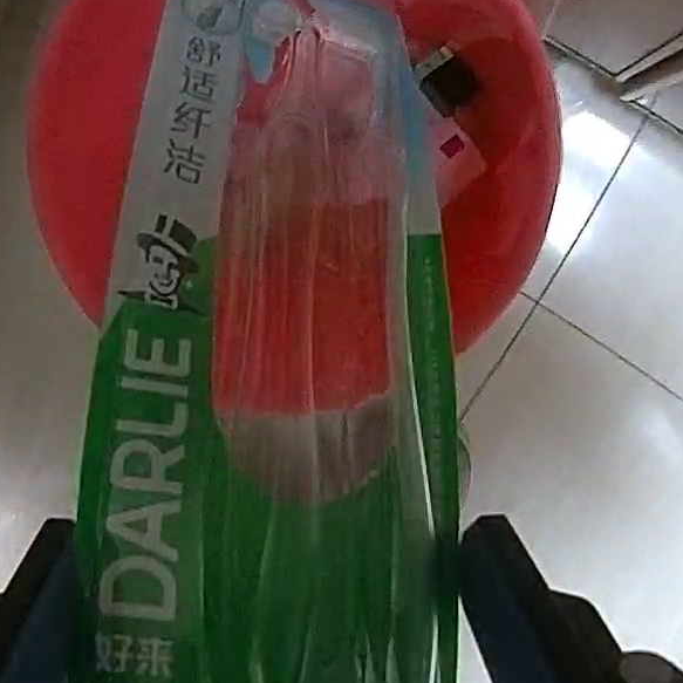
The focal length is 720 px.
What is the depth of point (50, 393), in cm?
57.7
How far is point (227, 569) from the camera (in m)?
0.105
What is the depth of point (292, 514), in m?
0.110
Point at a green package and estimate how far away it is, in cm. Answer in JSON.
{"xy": [263, 639], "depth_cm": 10.2}
